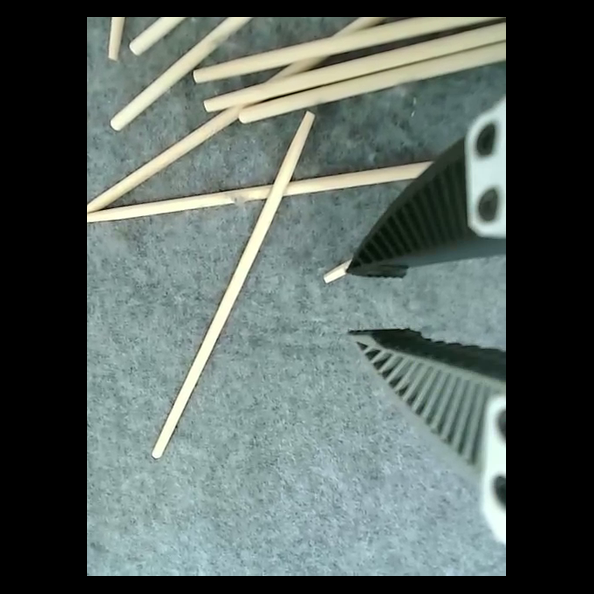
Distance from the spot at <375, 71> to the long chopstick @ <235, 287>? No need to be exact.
4 inches

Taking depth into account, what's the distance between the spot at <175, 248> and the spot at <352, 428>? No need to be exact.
5 inches

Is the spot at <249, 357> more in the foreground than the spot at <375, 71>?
Nope

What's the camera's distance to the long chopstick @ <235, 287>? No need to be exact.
7 inches

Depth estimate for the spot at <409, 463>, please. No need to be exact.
7 inches

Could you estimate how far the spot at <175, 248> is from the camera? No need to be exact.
8 inches

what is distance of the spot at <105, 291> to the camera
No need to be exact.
8 inches

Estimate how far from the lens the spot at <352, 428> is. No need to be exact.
8 inches

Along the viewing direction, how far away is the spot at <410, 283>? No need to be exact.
7 inches

